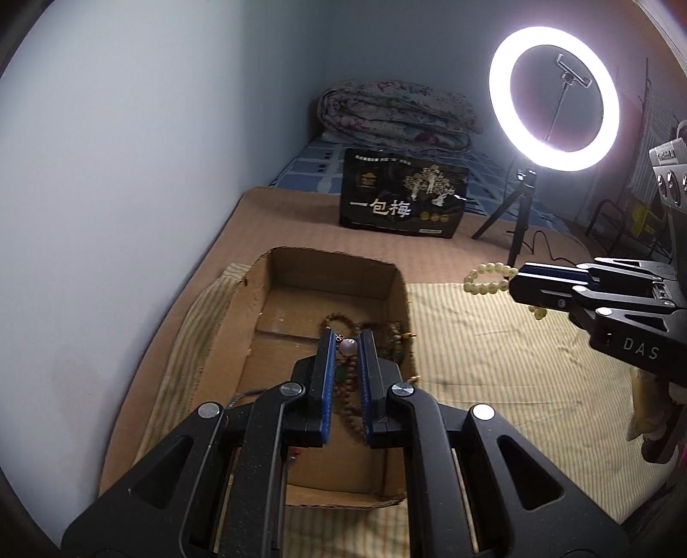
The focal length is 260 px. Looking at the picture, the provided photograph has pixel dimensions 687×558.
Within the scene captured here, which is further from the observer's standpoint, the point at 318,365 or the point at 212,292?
the point at 212,292

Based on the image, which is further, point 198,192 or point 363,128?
point 363,128

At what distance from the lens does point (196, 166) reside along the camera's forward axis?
0.344 meters

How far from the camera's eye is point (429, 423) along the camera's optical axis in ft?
0.199

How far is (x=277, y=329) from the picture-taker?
0.290m

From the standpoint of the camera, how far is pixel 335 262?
318 millimetres

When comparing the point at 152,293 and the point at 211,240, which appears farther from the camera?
the point at 211,240

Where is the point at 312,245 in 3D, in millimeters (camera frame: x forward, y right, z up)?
(437, -53, 43)

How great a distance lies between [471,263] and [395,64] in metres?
1.248

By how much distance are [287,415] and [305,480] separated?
17.1 cm

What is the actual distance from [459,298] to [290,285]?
0.797 feet

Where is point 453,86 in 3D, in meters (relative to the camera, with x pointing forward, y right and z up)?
(1.132, 0.612, 1.040)

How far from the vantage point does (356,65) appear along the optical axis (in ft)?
3.520

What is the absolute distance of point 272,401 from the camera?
70 millimetres

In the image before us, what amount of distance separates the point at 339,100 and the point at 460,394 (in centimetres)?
107.1

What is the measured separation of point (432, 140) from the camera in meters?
1.019

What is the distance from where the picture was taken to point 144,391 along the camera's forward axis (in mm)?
206
